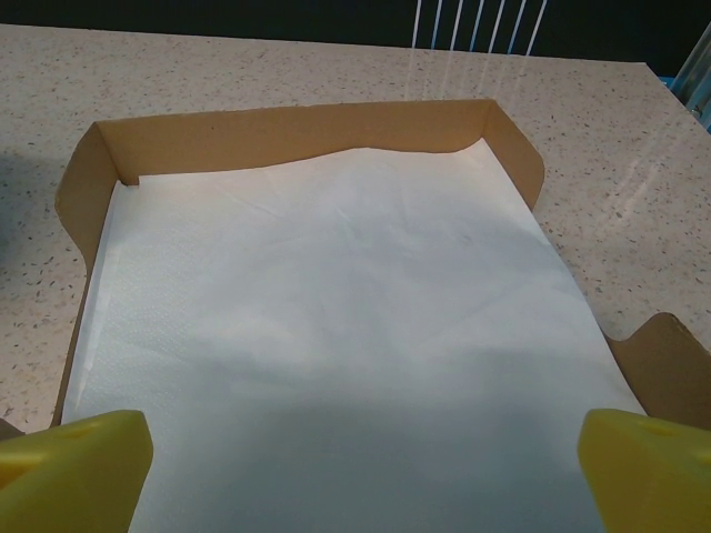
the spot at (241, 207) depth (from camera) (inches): 8.5
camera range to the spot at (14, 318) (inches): 7.8
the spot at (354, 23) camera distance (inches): 15.7
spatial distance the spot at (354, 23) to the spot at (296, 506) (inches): 15.9
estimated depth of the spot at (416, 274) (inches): 7.4
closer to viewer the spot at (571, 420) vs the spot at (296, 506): spot at (296, 506)
